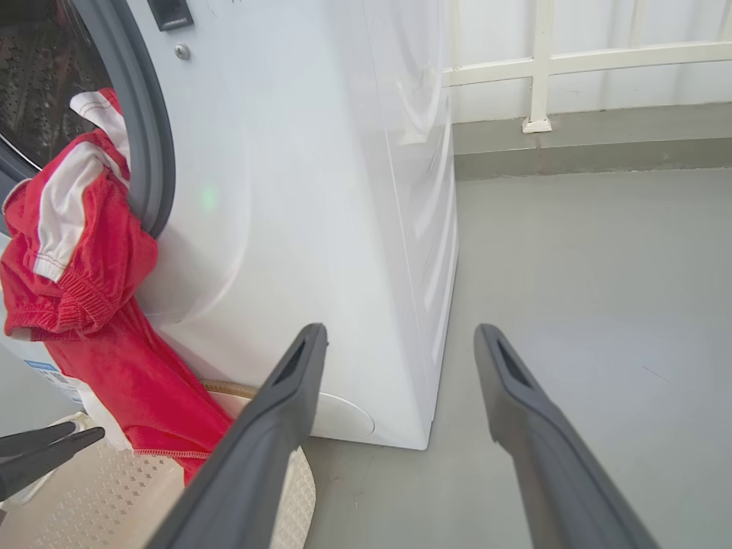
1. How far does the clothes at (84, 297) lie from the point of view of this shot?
around 267 millimetres
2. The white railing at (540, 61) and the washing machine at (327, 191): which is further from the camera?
the white railing
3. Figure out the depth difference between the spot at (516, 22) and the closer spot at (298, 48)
around 640 millimetres
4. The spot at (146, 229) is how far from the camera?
around 290 millimetres
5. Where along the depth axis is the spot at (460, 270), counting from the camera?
around 650 millimetres
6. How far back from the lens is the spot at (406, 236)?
around 264 millimetres
